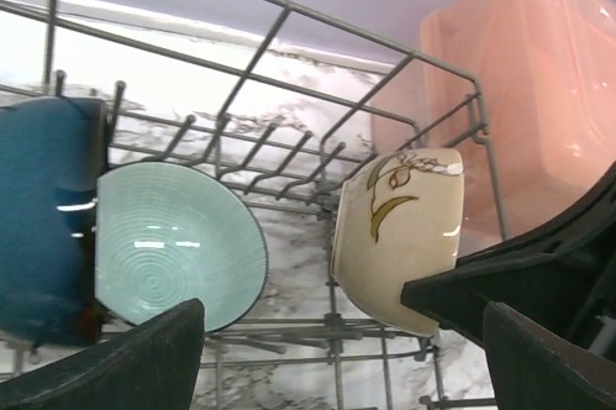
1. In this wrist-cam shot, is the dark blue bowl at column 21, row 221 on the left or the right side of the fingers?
Left
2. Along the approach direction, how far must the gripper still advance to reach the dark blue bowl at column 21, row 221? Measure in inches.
1.8 inches
